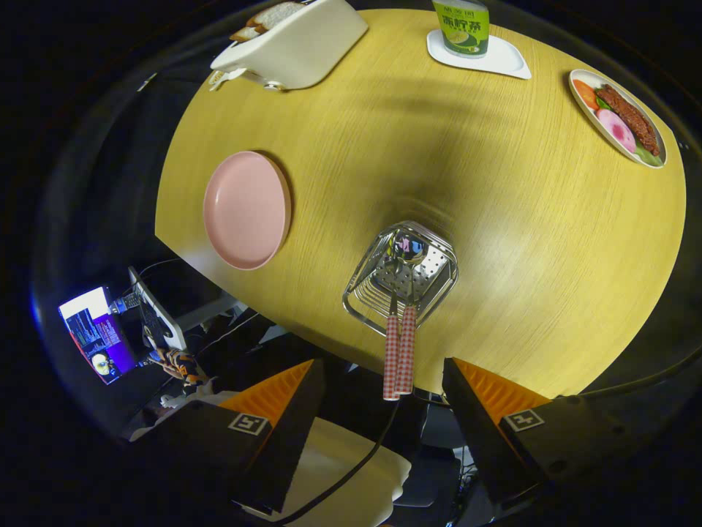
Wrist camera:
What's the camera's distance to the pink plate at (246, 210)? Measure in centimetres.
37.4

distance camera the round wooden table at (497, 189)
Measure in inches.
8.9

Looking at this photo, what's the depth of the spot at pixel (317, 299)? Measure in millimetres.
372

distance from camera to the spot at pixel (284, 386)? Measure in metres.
0.107

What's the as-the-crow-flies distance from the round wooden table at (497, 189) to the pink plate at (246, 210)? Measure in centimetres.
37.4

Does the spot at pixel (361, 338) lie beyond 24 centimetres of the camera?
Yes

